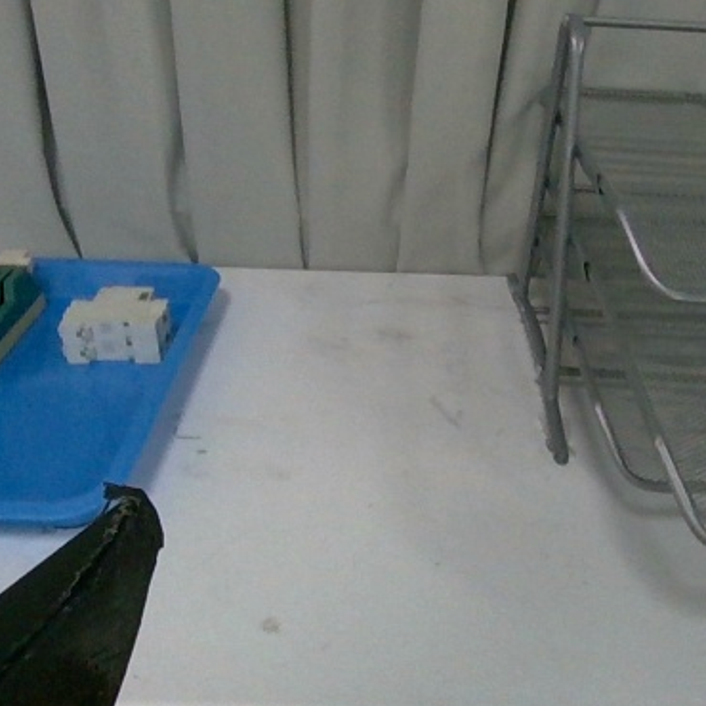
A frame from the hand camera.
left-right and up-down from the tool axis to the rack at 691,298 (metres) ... right by 0.14 / down by 0.10
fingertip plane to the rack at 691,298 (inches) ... 10
